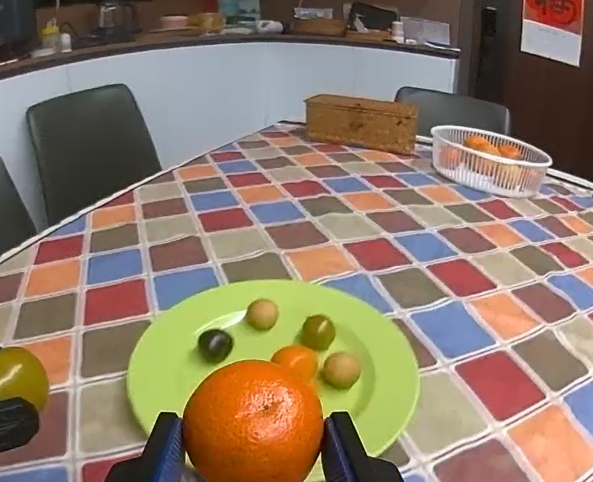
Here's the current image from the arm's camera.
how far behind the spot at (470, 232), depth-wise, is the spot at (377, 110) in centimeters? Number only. 33.4
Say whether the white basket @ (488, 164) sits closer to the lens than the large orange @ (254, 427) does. No
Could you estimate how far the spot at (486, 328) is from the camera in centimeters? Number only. 39.7
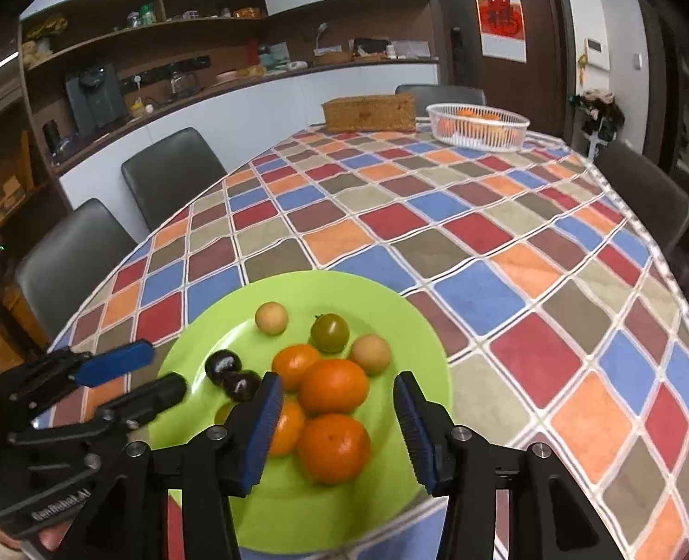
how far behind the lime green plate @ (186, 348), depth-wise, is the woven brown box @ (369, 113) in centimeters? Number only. 47.8
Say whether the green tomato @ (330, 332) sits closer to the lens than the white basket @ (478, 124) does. Yes
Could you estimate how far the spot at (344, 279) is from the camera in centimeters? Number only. 24.4
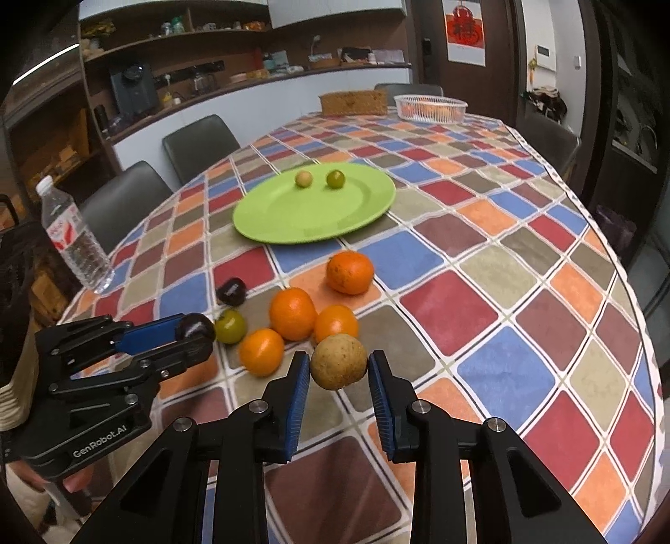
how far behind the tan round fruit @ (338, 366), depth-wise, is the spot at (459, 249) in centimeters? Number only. 13.5
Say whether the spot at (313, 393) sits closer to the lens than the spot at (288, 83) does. Yes
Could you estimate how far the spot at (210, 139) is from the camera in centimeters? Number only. 96.1
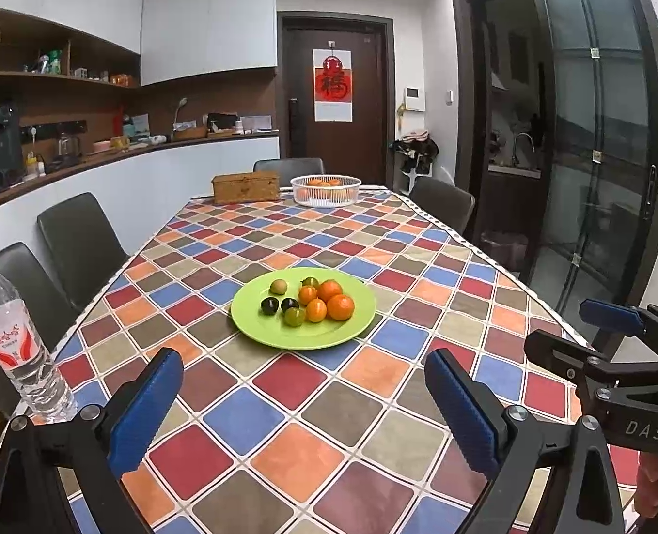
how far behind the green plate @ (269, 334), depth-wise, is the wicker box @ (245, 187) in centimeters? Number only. 67.0
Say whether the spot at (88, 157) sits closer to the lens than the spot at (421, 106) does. Yes
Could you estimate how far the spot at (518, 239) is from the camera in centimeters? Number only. 217.0
